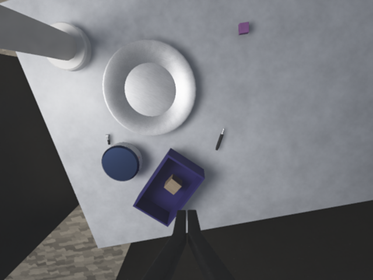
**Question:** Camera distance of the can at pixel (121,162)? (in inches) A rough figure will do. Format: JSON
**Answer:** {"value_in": 17}

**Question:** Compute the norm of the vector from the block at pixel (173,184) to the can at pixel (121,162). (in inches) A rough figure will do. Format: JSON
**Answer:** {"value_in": 5}

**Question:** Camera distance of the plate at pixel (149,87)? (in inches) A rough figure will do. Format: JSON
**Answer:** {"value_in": 16}

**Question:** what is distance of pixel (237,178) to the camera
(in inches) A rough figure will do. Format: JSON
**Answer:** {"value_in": 18}

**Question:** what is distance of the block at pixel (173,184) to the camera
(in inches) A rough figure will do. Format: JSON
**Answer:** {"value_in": 17}

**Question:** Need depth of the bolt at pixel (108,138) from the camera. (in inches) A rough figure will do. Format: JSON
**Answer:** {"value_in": 17}

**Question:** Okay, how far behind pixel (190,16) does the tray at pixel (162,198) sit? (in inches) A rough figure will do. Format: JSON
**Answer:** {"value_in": 4}

